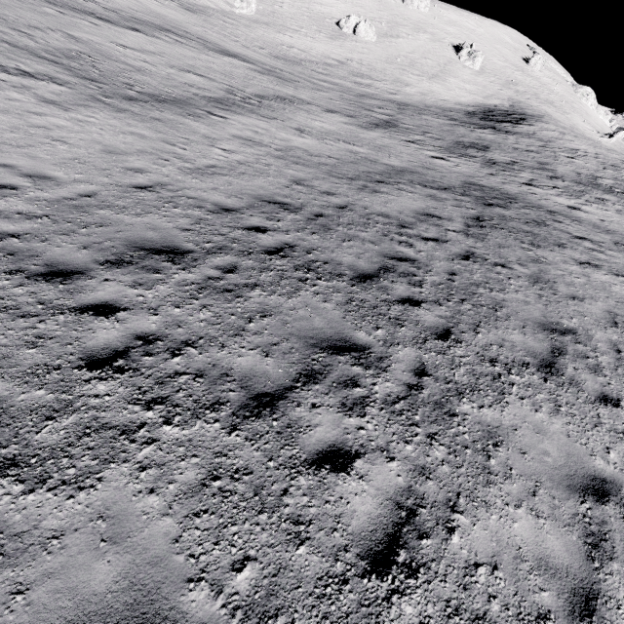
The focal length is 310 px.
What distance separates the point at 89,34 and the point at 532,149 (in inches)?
1370

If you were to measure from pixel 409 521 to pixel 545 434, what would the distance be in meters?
2.99

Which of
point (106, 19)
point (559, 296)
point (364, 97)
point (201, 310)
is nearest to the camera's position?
point (201, 310)

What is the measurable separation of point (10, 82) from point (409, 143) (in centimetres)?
1980

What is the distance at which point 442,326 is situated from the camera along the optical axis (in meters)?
6.48

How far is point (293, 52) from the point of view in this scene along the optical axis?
4566 centimetres

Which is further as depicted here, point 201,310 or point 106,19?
point 106,19

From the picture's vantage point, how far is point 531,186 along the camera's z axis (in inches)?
723

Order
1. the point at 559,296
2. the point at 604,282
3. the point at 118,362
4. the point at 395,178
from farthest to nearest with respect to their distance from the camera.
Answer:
the point at 395,178 → the point at 604,282 → the point at 559,296 → the point at 118,362

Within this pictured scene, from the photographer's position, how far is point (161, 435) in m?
3.63

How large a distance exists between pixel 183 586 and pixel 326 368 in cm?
300

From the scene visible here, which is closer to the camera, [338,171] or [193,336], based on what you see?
[193,336]

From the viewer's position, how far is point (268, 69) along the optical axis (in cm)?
2939

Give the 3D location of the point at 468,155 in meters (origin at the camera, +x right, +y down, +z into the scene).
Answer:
(10.96, -10.96, 21.84)

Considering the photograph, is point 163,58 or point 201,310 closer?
point 201,310

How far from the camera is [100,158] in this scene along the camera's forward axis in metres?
8.70

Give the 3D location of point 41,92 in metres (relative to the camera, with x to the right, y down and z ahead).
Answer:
(-9.30, -7.56, 10.73)

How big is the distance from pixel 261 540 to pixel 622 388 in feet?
25.1

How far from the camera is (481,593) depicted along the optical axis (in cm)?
318

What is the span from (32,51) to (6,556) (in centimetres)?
1879

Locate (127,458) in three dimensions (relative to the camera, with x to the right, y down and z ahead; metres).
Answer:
(-2.00, 1.59, 3.37)

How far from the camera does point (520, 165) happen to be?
22.7 metres

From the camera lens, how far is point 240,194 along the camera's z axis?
9211mm
